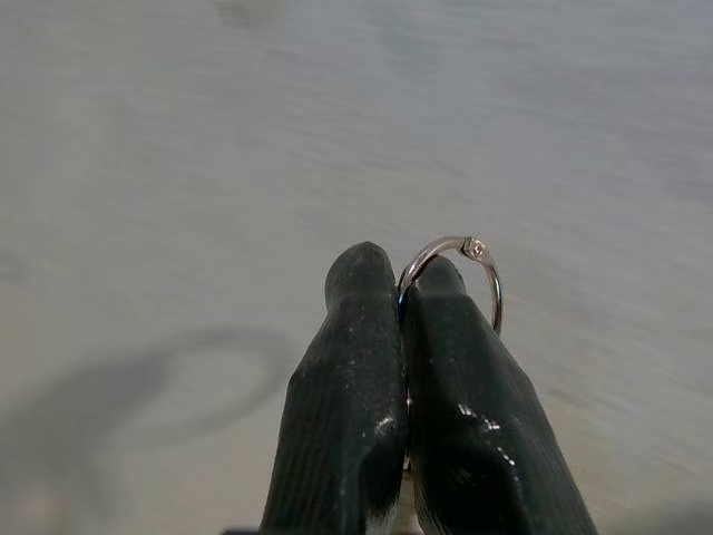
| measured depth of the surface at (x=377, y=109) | 5.4 inches. |
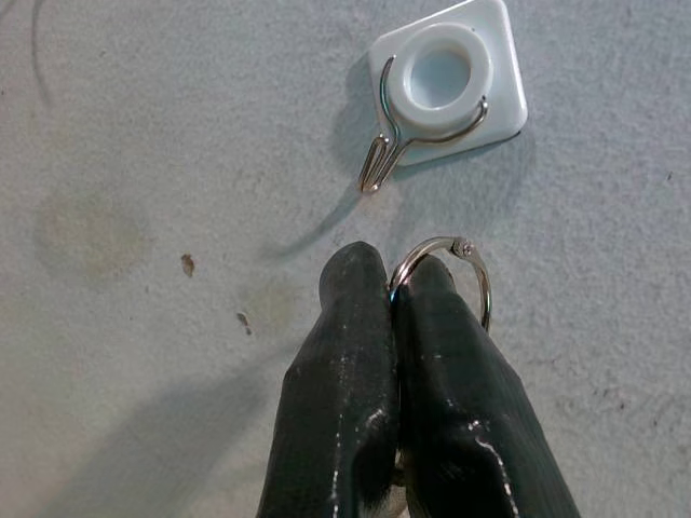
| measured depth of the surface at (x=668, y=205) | 4.4 inches. |
